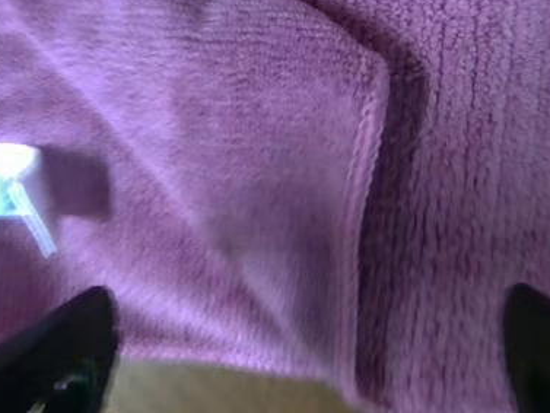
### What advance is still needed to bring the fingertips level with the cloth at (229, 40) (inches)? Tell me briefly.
1.9 in ahead.

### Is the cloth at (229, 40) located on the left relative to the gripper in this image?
Yes

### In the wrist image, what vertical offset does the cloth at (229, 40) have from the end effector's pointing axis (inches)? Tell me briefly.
A correction of 1.8 in up.

